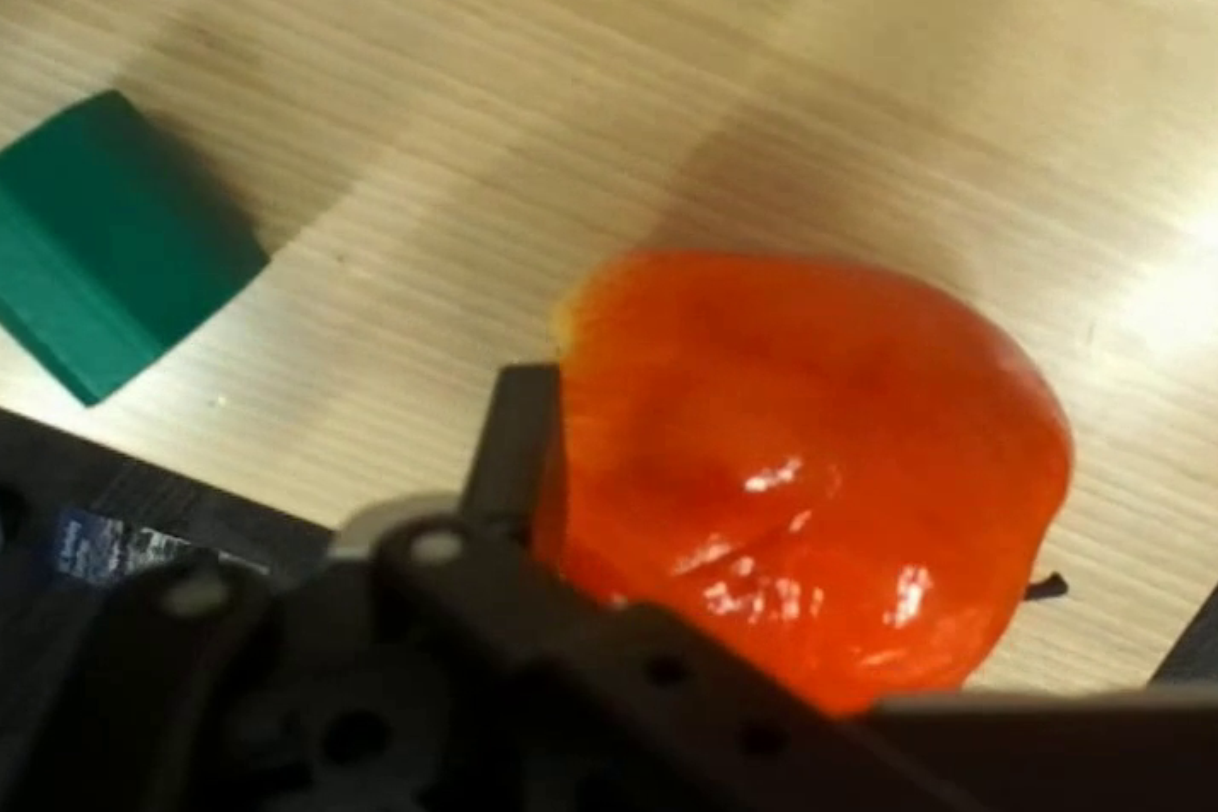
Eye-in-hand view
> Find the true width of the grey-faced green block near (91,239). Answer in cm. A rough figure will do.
about 4 cm
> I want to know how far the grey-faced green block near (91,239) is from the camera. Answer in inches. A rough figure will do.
about 8 in
